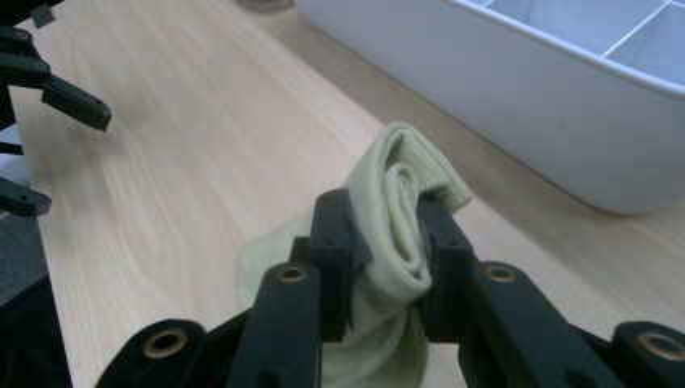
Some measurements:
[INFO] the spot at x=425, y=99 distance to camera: 22.6 centimeters
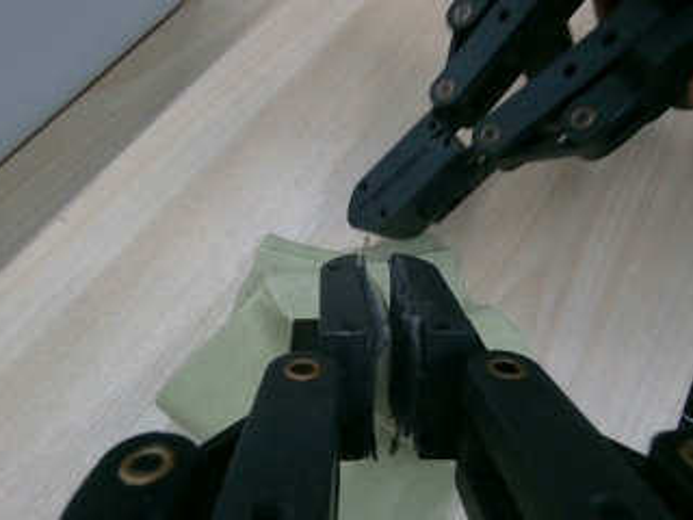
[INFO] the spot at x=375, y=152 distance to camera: 19.3 centimeters
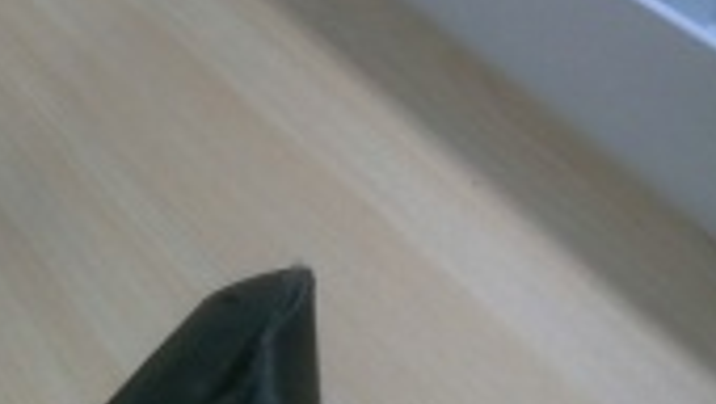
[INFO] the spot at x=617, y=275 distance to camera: 22.9 centimeters
